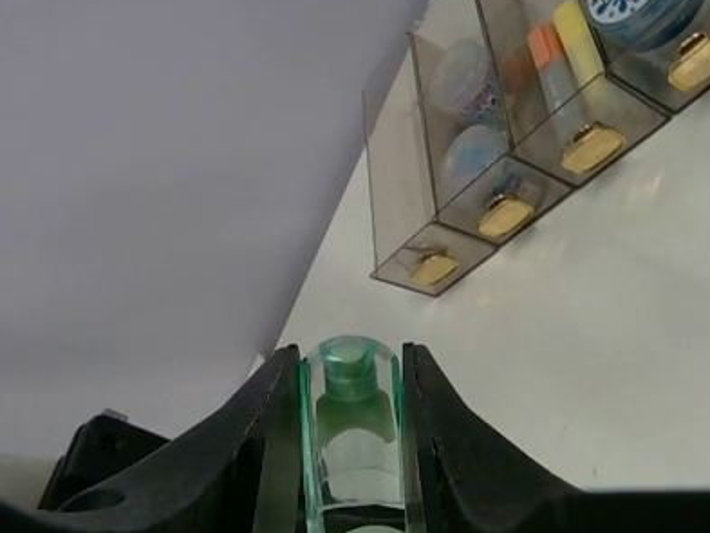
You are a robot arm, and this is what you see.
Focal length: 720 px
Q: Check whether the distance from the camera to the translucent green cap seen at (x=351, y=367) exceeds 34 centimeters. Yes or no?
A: No.
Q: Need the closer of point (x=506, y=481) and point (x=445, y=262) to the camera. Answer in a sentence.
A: Point (x=506, y=481) is closest.
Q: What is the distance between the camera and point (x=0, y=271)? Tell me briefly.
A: Roughly 71.9 centimeters from the viewpoint.
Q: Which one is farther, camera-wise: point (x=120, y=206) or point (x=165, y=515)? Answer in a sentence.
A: That would be point (x=120, y=206).
